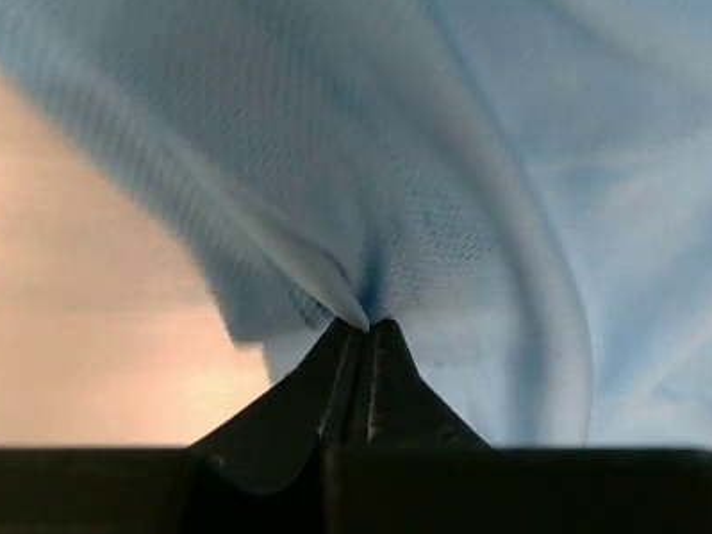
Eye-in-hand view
**Question:** Estimate the distance between the camera and point (575, 65). Use a full sentence.
**Answer:** The camera depth at point (575, 65) is 10.6 cm.

**Question:** Where along the depth axis is point (322, 397), counting from the camera? Use a full sentence.
**Answer:** The range from the camera to point (322, 397) is 9.9 cm.

**Question:** Range to point (516, 392)? Use a full sentence.
**Answer:** The distance from the camera to point (516, 392) is 19.0 cm.

**Question:** i need the depth for point (147, 356)
Use a full sentence.
**Answer:** Point (147, 356) appears at a camera distance of 16.7 cm.

**Question:** What distance separates point (702, 161) from the camera? Use a full sentence.
**Answer:** Along the camera's viewing axis, point (702, 161) is 12.6 cm out.

**Question:** In this picture, how far from the camera is point (491, 334)? Use a full sentence.
**Answer:** The camera sees point (491, 334) at a depth of 16.9 cm.

**Question:** So how far away from us is point (109, 145) in this picture? Use a full sentence.
**Answer:** The estimated depth of point (109, 145) from the camera is 11.3 cm.

